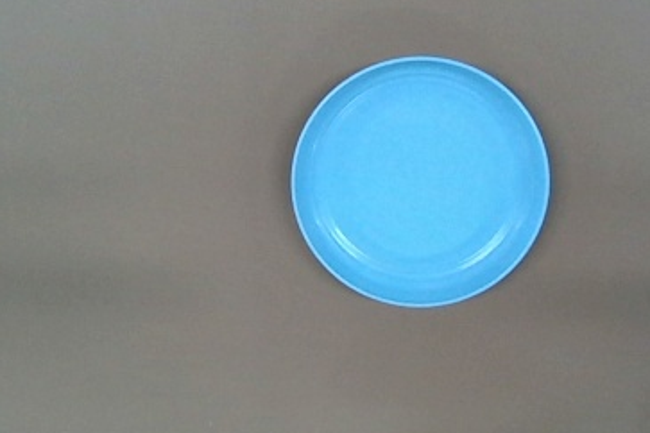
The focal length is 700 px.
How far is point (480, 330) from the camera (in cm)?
59.5
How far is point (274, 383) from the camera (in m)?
0.621
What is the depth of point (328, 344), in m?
0.607
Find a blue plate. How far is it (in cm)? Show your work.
Position in the image: (419, 170)
Endpoints: (292, 181), (548, 181)
Span in the image = 548 - 292 = 256 px
True span ≈ 19.9 cm
Depth = focal length × true span / span in the image = 700 × 19.9 / 256 = 54.4 cm
